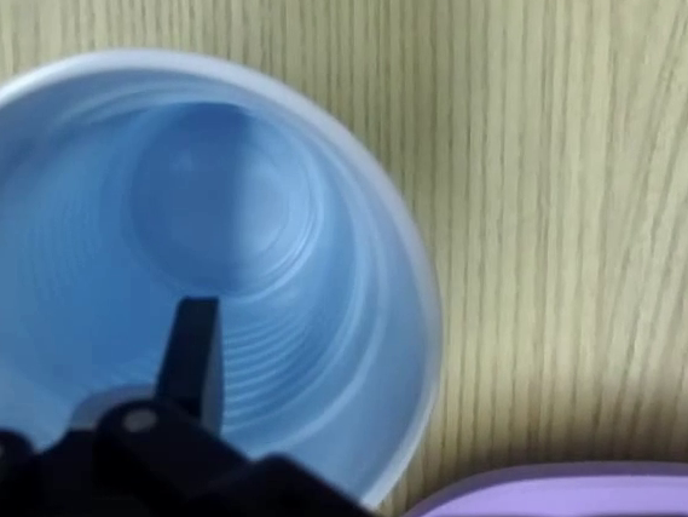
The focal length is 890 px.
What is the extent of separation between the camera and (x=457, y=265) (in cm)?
25.9

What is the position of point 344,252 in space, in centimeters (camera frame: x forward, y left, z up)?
(23.9, 0.0, 0.2)

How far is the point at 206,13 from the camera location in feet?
0.788

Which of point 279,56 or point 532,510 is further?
point 532,510

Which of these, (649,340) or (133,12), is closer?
(133,12)

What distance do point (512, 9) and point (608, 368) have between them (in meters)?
0.108

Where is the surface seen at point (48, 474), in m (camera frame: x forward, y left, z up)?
(0.111, 0.038, -0.027)

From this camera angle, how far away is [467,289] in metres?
0.261

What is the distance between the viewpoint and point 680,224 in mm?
257

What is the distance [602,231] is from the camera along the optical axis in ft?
0.843

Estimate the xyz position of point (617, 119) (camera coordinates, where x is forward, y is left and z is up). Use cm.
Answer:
(24.9, -7.5, 3.9)

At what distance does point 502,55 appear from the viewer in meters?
0.244

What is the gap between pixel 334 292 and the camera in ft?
0.760

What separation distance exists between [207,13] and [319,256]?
2.90 inches

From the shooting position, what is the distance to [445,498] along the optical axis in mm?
268

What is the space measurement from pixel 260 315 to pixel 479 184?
2.83 inches

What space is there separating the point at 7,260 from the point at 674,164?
0.587 feet

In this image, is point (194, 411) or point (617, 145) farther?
point (617, 145)

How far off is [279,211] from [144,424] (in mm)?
141

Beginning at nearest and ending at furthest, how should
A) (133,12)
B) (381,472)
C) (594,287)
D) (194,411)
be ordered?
(194,411)
(381,472)
(133,12)
(594,287)

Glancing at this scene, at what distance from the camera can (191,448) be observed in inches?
4.30

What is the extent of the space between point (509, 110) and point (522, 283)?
0.165 ft

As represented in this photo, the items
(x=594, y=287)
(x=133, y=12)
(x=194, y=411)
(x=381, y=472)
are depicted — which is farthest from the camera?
(x=594, y=287)
